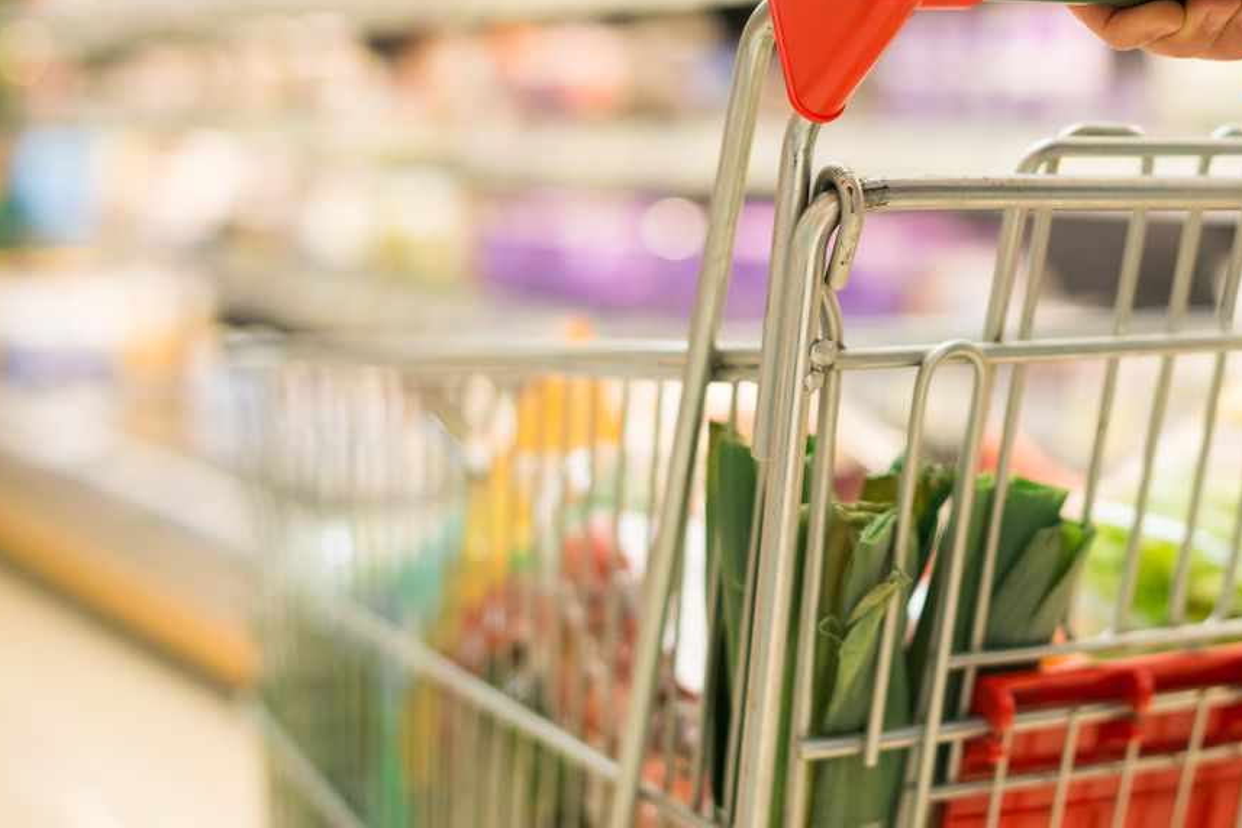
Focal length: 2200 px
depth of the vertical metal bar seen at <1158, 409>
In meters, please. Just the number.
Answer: 0.971
